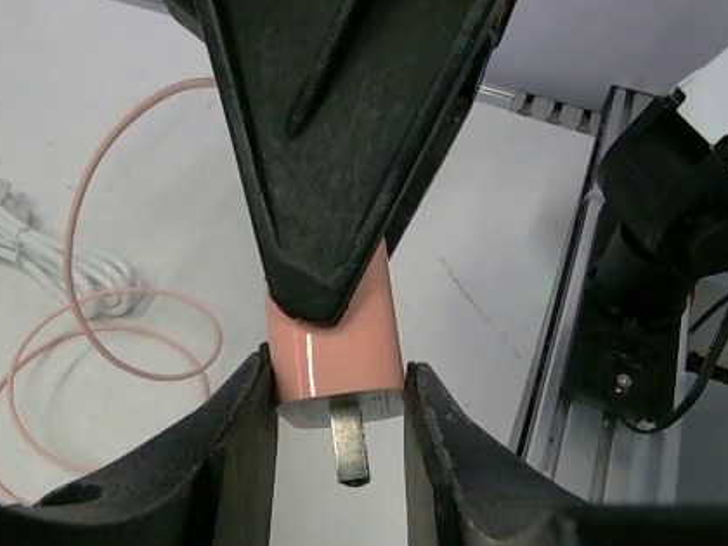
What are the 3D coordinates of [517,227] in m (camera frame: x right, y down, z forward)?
(0.123, -0.036, 0.542)

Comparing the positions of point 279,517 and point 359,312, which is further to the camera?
point 359,312

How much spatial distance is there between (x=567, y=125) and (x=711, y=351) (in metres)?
0.323

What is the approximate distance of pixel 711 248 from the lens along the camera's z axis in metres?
0.378

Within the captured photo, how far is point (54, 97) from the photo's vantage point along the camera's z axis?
61.1 cm

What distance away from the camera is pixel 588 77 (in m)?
0.690

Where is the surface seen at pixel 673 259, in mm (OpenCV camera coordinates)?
(182, -8, 396)

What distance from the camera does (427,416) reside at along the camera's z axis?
0.112 meters

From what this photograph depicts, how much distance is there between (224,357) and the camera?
438mm

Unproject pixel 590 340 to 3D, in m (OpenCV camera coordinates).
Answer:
(0.152, 0.045, 0.451)

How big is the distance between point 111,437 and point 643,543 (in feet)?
1.329

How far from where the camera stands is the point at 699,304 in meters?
0.495

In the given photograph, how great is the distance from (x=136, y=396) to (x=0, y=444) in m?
0.078

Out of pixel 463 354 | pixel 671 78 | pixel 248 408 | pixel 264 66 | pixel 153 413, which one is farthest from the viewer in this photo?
pixel 671 78

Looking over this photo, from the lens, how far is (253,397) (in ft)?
0.385

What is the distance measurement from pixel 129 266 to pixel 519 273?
27.8 cm

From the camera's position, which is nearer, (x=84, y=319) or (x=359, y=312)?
(x=359, y=312)

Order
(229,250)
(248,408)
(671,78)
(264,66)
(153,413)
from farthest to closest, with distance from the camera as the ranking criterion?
(671,78) > (229,250) > (153,413) > (264,66) > (248,408)

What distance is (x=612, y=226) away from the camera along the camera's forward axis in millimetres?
536

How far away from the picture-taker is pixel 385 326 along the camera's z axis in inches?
5.33

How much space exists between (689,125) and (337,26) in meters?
0.310

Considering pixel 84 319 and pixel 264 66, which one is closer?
pixel 264 66

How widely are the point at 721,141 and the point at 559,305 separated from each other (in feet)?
0.563
